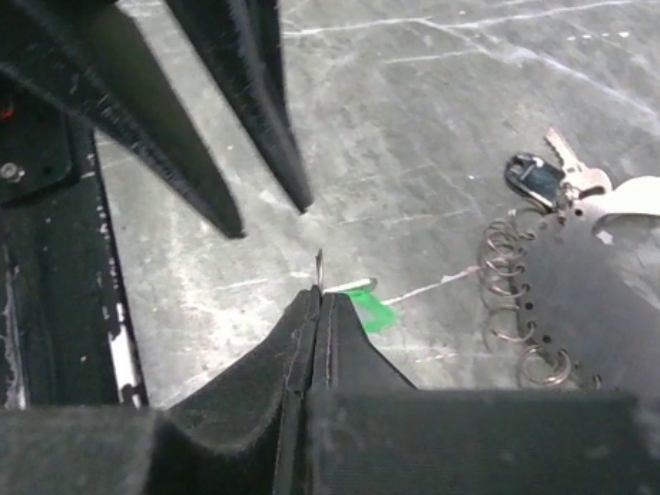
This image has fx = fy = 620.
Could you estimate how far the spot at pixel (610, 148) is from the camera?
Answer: 33.2 centimeters
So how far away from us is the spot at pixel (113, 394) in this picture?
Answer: 33.7 centimeters
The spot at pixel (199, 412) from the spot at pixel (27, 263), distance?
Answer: 33.3 centimeters
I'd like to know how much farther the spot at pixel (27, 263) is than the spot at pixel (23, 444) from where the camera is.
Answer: 33.6 centimeters
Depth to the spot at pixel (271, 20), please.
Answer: 18.5 centimeters
